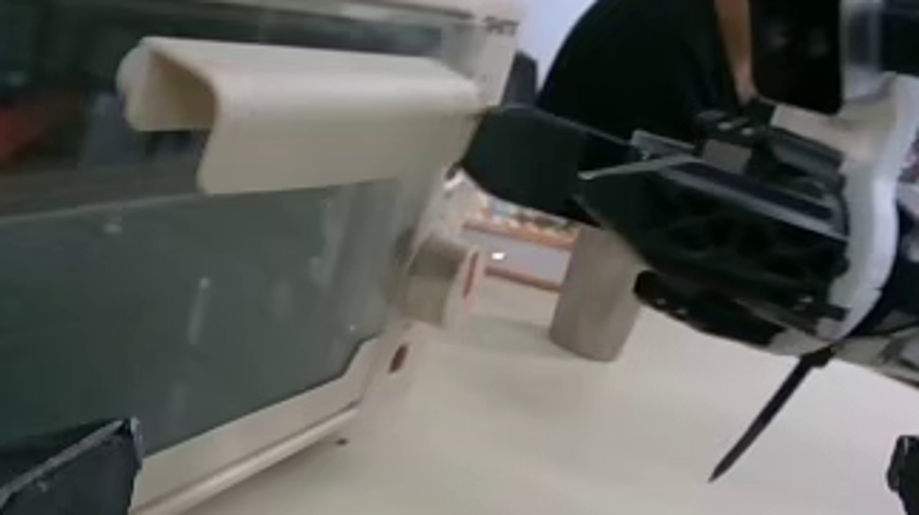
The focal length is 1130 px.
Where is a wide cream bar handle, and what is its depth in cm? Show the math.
Location: (291, 118)
Edges: (294, 185), (302, 49)
Span in the image = √((302 − 294)² + (185 − 49)²) = 136 px
Real span ≈ 3.3 cm
Depth = focal length × real span ÷ span in the image = 1130 × 3.3 ÷ 136 = 27.4 cm
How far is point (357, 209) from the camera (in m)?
0.37
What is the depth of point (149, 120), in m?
0.24
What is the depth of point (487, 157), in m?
0.34
